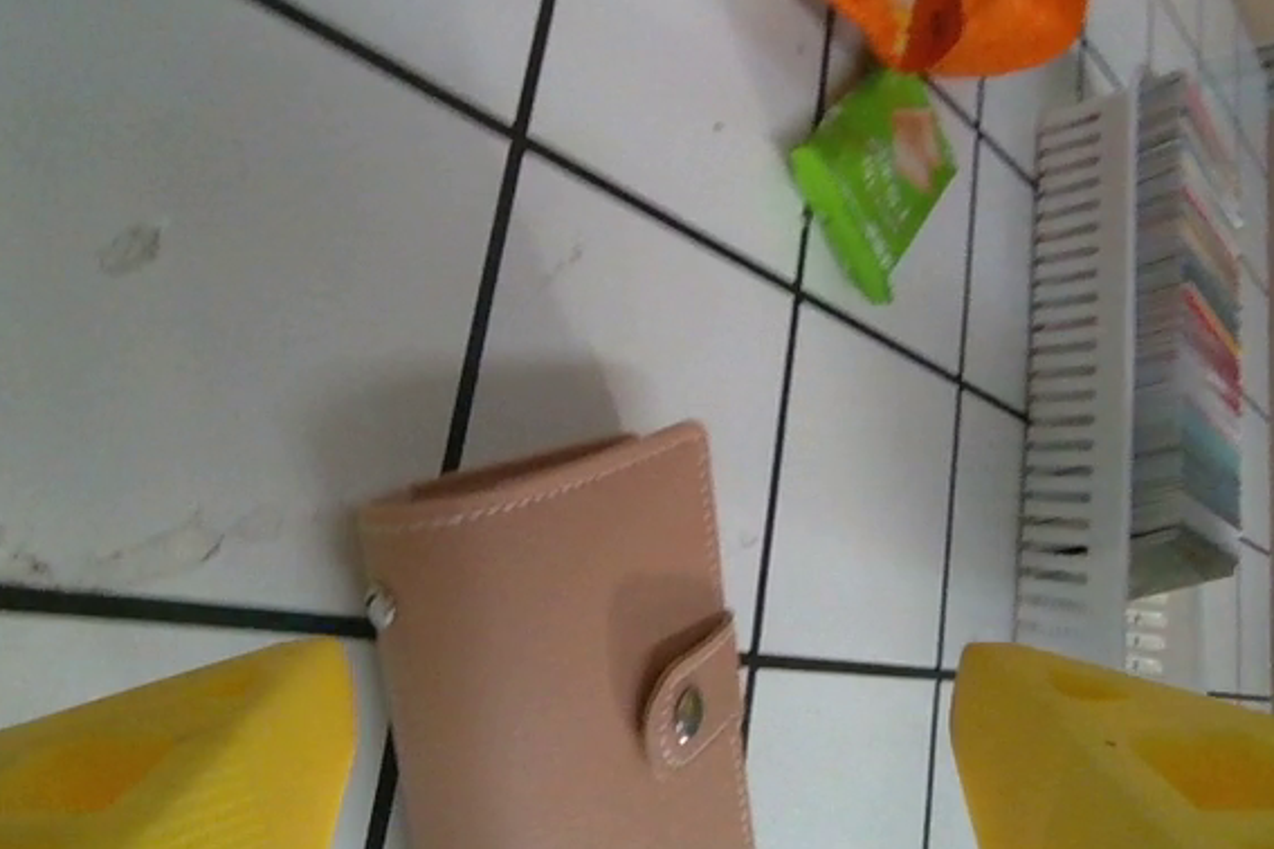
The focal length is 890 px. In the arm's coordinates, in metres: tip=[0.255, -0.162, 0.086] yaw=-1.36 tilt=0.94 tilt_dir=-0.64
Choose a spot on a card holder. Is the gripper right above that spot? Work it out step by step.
Card holder: pixel (562, 659)
Going straight down, the gripper lands at: (310, 597)
Gap right in the picture ≈ 0.031 m
Gap up in the picture ≈ -0.011 m
Picture right, in the arm's axes = (cos(yaw), sin(yaw)) = (cos(-1.36), sin(-1.36)) = (0.209, -0.978)
Picture up, in the arm's axes = (-sin(yaw), cos(yaw)) = (0.978, 0.209)
Move = gap right · picture right + gap up · picture up = 0.031 · (0.209, -0.978) + (-0.011) · (0.978, 0.209) = (-0.004, -0.033) m
New position = tip + move = (0.255, -0.162) + (-0.004, -0.033) = (0.251, -0.195) m
Distance to move = √((-0.004)² + (-0.033)²) = 0.033 m
Lined up (within 0.02 m)? 0.033 ≥ 0.02, so no
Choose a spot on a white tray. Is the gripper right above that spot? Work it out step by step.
White tray: pixel (1079, 378)
Going straight down, the gripper lands at: (310, 597)
Gap right in the picture ≈ 0.286 m
Gap up in the picture ≈ 0.050 m
Picture right, in the arm's axes = (cos(yaw), sin(yaw)) = (cos(-1.36), sin(-1.36)) = (0.209, -0.978)
Picture up, in the arm's axes = (-sin(yaw), cos(yaw)) = (0.978, 0.209)
Move = gap right · picture right + gap up · picture up = 0.286 · (0.209, -0.978) + 0.050 · (0.978, 0.209) = (0.109, -0.269) m
New position = tip + move = (0.255, -0.162) + (0.109, -0.269) = (0.364, -0.431) m
Distance to move = √(0.109² + (-0.269)²) = 0.290 m
Lined up (within 0.02 m)? 0.290 ≥ 0.02, so no
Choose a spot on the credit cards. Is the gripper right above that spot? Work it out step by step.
Credit cards: pixel (1191, 355)
Going straight down, the gripper lands at: (310, 597)
Gap right in the picture ≈ 0.304 m
Gap up in the picture ≈ 0.058 m
Picture right, in the arm's axes = (cos(yaw), sin(yaw)) = (cos(-1.36), sin(-1.36)) = (0.209, -0.978)
Picture up, in the arm's axes = (-sin(yaw), cos(yaw)) = (0.978, 0.209)
Move = gap right · picture right + gap up · picture up = 0.304 · (0.209, -0.978) + 0.058 · (0.978, 0.209) = (0.120, -0.285) m
New position = tip + move = (0.255, -0.162) + (0.120, -0.285) = (0.375, -0.447) m
Distance to move = √(0.120² + (-0.285)²) = 0.309 m
Lined up (within 0.02 m)? 0.309 ≥ 0.02, so no
